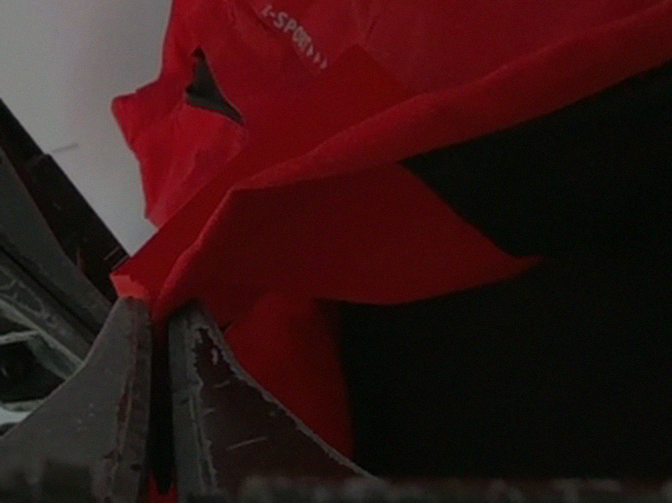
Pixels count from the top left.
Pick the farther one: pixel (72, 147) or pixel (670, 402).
pixel (72, 147)

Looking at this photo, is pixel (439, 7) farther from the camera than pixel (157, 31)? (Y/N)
N

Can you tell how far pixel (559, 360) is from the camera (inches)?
9.7

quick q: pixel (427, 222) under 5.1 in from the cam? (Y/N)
N

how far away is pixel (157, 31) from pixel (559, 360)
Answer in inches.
24.1

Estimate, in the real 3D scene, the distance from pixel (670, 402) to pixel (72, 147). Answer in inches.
27.1

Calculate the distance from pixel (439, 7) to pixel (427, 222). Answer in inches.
6.4

